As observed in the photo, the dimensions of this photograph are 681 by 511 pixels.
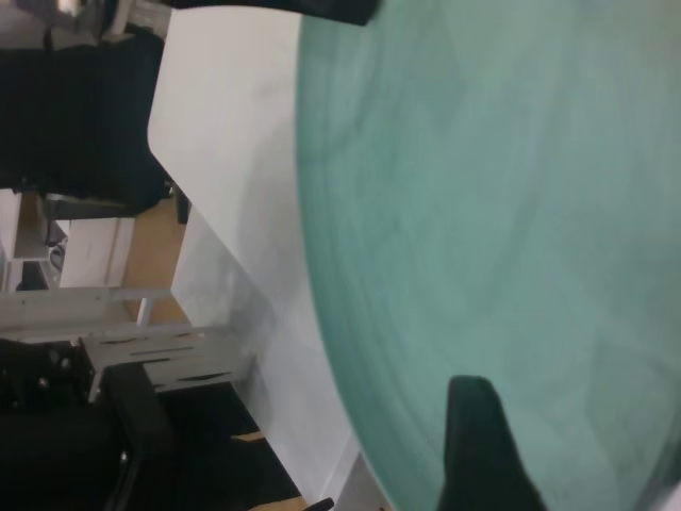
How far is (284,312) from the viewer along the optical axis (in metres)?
0.546

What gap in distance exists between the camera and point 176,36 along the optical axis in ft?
2.307

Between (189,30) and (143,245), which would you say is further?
(143,245)

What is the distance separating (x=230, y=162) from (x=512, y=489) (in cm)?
55.7

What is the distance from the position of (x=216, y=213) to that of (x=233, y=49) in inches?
6.11

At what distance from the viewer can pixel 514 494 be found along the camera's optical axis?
0.280 feet

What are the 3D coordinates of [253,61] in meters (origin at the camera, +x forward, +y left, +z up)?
(0.577, 0.072, 0.177)

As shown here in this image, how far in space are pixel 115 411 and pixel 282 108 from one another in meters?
0.272

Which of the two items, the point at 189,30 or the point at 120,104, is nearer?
the point at 189,30

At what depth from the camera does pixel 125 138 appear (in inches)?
55.95

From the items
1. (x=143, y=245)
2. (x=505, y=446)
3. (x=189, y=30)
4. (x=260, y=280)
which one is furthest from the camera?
(x=143, y=245)

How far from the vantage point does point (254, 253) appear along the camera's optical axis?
582mm

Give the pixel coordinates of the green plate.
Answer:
(511, 213)

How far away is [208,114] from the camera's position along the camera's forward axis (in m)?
0.650

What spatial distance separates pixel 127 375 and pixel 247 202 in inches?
7.47

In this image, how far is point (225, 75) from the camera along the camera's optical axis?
2.035 ft

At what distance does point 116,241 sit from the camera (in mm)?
2343

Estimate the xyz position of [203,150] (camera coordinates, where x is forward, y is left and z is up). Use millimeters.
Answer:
(657, 133, 112)
